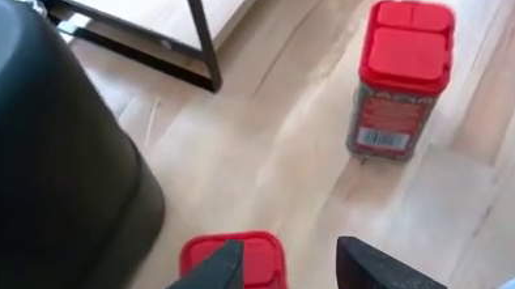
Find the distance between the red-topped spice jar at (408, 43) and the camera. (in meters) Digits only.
0.233
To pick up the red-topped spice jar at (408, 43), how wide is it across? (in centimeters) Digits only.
4.5
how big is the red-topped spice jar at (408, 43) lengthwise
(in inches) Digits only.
3.8
